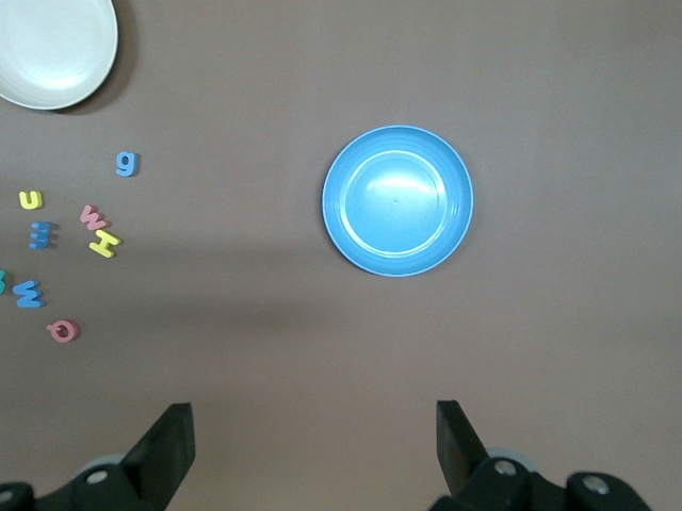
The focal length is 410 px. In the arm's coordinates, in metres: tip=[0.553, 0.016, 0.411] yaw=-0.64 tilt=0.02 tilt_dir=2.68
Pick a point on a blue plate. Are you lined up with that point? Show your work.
Blue plate: at (398, 201)
Going straight down, the gripper lands at: (338, 264)
Error right in the image ≈ 0.081 m
Error up in the image ≈ 0.085 m
Image right, in the arm's axes = (cos(yaw), sin(yaw)) = (cos(-0.64), sin(-0.64)) = (0.802, -0.597)
Image up, in the arm's axes = (-sin(yaw), cos(yaw)) = (0.597, 0.802)
Move = error right · image right + error up · image up = 0.081 · (0.802, -0.597) + 0.085 · (0.597, 0.802) = (0.116, 0.020) m
Target = tip + move = (0.553, 0.016) + (0.116, 0.020) = (0.669, 0.036) m
Length of the move = √(0.116² + 0.020²) = 0.118 m
Lined up (within 0.02 m)? 0.118 ≥ 0.02, so no
